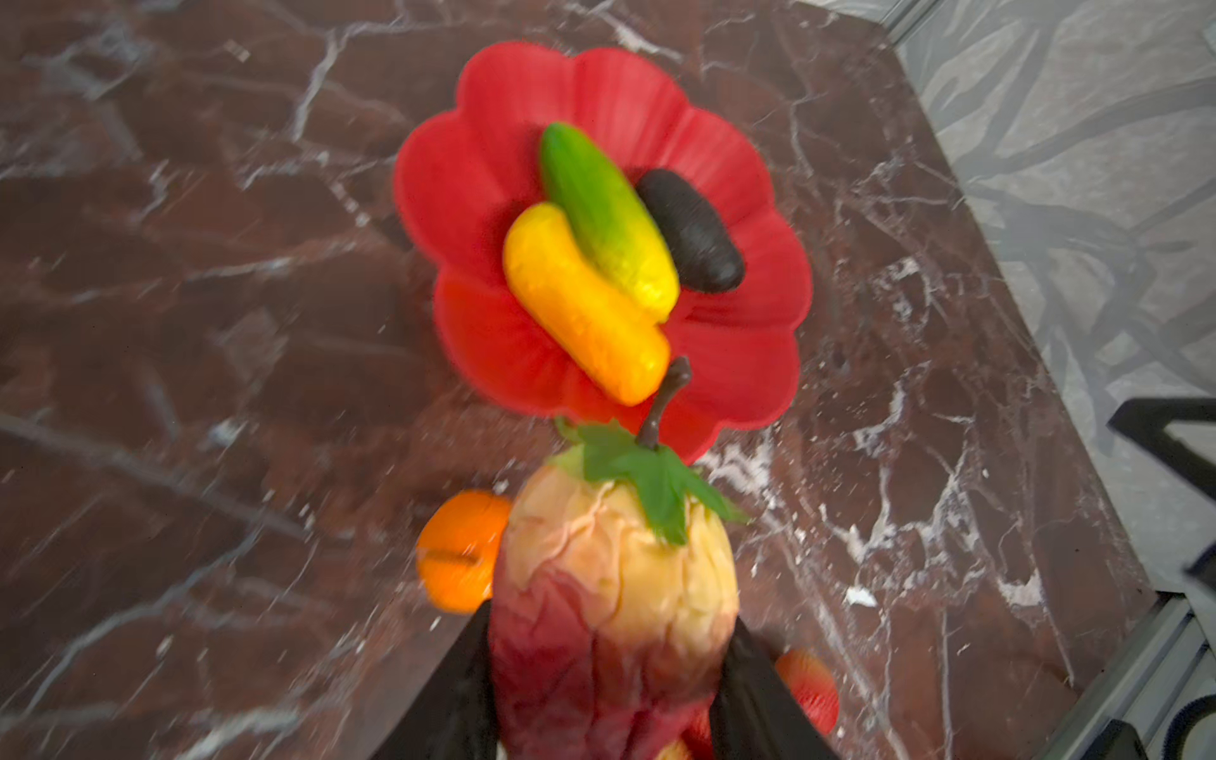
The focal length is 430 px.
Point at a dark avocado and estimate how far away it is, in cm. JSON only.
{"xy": [707, 257], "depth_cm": 27.4}
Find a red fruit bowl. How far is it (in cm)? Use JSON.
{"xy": [466, 178], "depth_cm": 23.7}
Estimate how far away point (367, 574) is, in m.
0.196
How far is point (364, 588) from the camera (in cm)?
19.4
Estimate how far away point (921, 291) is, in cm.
43.3
